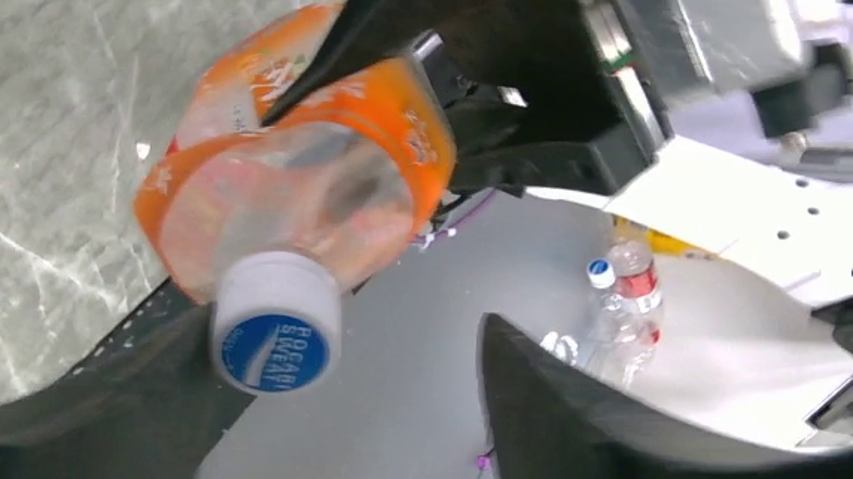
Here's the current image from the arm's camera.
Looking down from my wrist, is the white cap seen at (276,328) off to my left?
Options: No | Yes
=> Yes
